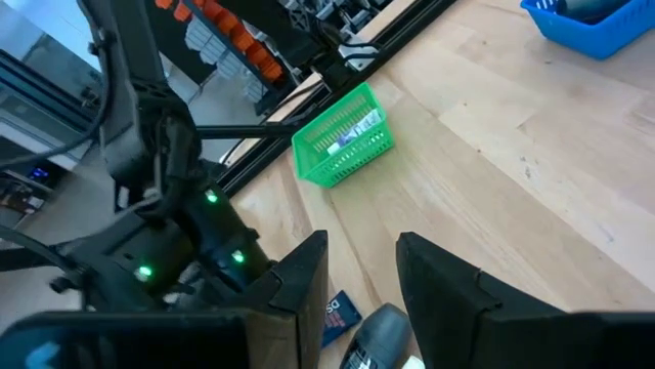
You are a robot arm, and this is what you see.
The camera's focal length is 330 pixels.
What depth does the camera see point 464,57 at, in inches?
19.3 inches
What depth does the camera see point 577,211 at, in inches?
11.4 inches
What depth does the camera see point 114,136 at, in inches?
10.7 inches
What depth does the camera see point 222,45 at, in inches?
98.1 inches
What depth does the camera see point 131,75 at, in inches?
10.6 inches
What depth does the camera see point 321,259 at, in inches?
3.3 inches
How far from the camera would you say point 120,176 is, in inches?
10.6 inches
